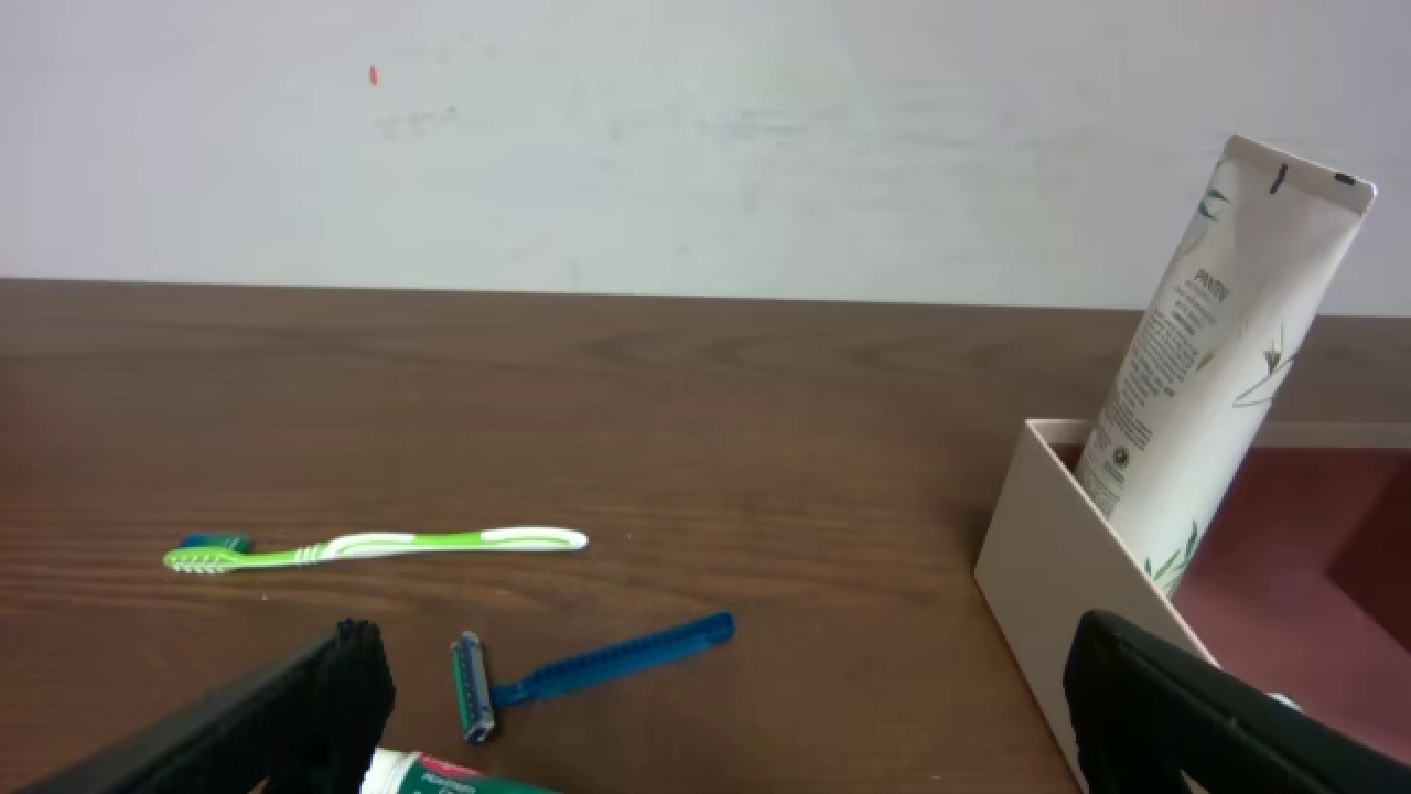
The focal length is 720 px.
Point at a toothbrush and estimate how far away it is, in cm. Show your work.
Location: (212, 552)
Endpoints: (164, 555), (587, 543)
Size in pixels = √((587 − 164)² + (555 − 543)²) = 423 px
True size ≈ 19.3 cm
Depth = focal length × true size / size in pixels = 720 × 19.3 / 423 = 32.9 cm
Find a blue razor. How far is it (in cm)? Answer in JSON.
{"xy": [580, 671], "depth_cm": 28.9}
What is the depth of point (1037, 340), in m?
0.589
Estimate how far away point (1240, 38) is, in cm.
54.0
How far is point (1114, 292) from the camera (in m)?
0.650
